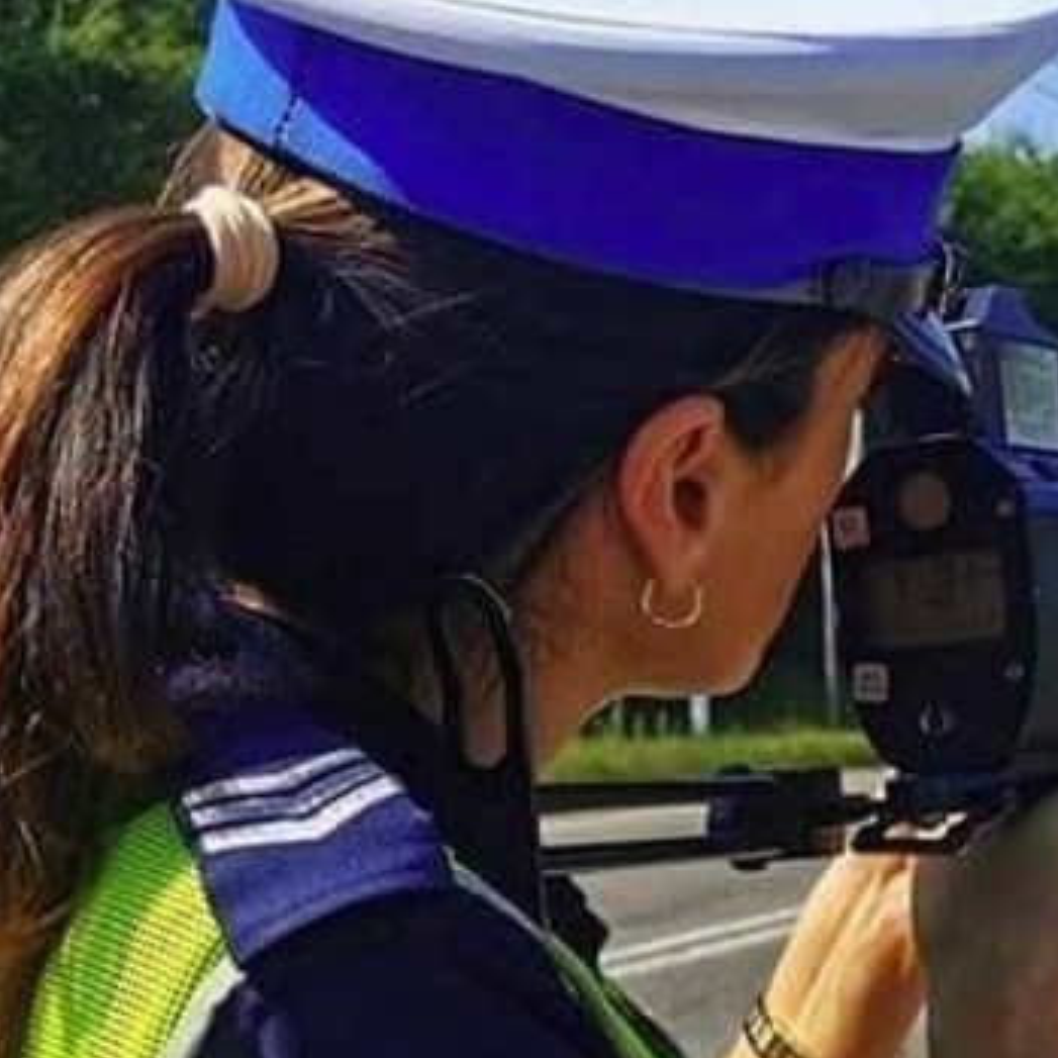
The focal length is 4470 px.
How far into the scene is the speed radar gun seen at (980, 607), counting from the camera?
About 145 cm

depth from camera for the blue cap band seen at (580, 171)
About 125 cm

